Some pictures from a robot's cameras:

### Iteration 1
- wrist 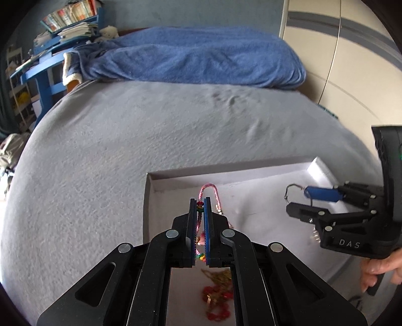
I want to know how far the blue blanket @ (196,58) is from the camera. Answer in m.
0.617 m

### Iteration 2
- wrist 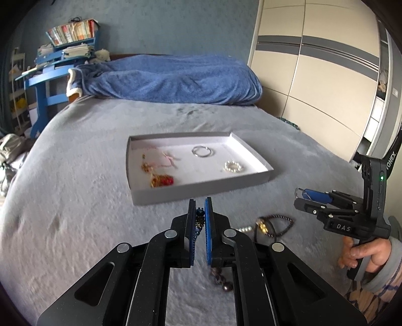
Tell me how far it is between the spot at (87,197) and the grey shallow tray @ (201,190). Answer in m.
0.203 m
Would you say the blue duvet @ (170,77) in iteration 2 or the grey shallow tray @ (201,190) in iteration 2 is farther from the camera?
the blue duvet
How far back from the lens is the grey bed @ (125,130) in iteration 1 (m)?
0.299 m

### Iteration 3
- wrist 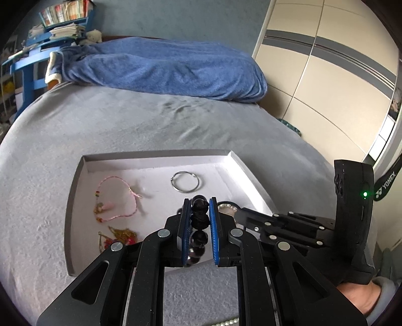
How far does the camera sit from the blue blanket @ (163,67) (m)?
0.696 m
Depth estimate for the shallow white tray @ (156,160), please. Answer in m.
0.266 m
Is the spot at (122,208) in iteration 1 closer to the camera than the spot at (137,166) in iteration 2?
yes
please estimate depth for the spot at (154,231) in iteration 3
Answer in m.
0.186 m

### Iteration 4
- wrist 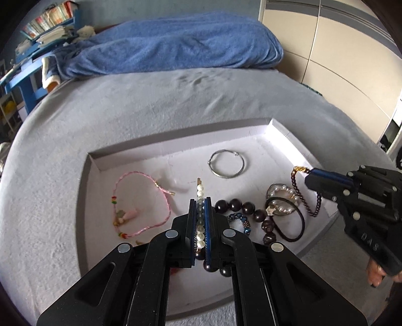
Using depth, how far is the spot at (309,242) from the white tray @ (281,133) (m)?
0.175 m
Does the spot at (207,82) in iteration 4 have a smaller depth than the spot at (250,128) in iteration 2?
yes
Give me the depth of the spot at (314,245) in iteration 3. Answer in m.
0.094 m
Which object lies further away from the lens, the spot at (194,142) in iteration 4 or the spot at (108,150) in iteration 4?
the spot at (194,142) in iteration 4
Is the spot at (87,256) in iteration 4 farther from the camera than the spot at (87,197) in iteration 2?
no
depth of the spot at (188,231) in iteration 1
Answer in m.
0.076 m
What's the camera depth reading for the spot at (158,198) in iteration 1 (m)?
0.185 m
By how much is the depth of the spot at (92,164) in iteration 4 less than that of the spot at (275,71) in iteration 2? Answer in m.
1.244 m
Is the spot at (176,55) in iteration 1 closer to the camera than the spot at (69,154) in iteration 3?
no
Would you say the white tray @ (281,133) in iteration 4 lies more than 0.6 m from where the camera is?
no
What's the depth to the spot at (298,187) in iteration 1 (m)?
0.223 m
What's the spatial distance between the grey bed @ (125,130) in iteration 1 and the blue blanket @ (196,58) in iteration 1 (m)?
0.564 m
